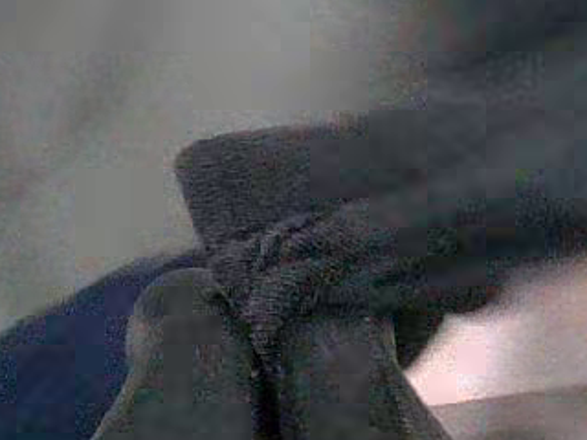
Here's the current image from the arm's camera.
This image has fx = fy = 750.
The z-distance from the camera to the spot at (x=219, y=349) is 0.071 meters.
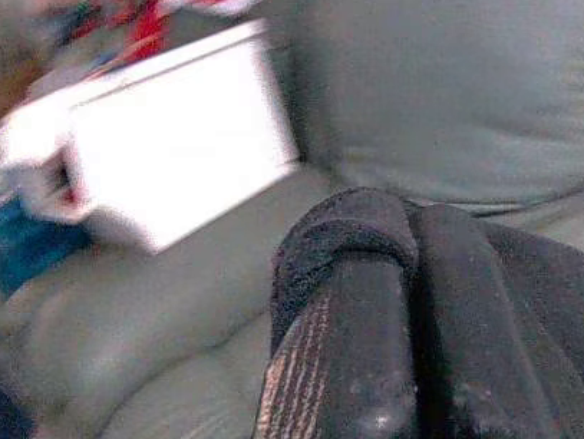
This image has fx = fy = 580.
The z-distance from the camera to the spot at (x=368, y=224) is 0.075 meters.
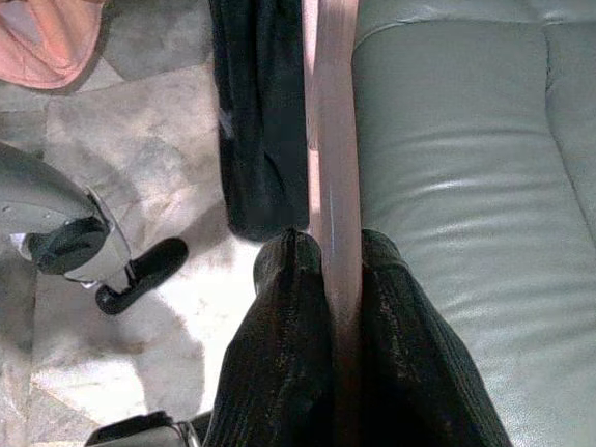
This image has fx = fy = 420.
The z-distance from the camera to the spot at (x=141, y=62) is 0.973 meters.
